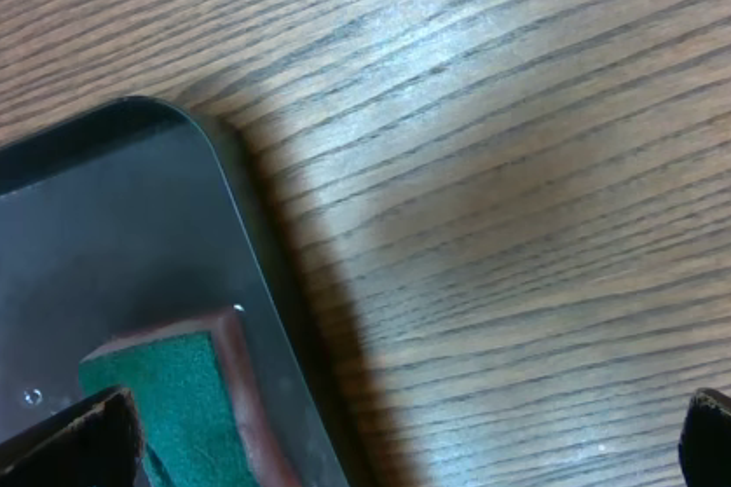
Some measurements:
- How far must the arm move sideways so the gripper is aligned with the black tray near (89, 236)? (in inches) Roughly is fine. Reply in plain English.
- The left-right offset of the black tray near (89, 236) with respect to the end effector is 5 inches left.
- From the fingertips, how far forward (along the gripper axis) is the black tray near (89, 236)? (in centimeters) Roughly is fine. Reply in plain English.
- Looking down the gripper's axis, the fingertips are behind the black tray near (89, 236) by 13 centimeters.
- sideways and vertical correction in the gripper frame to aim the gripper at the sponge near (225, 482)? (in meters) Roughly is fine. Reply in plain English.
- The sideways and vertical offset from the gripper's axis to the sponge near (225, 482) is 0.07 meters left and 0.11 meters down.
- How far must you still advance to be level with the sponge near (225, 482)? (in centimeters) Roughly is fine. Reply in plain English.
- The approach depth from the fingertips to the sponge near (225, 482) is about 8 centimeters.
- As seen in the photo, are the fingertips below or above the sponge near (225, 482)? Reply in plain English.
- In the photo, the fingertips are above the sponge near (225, 482).
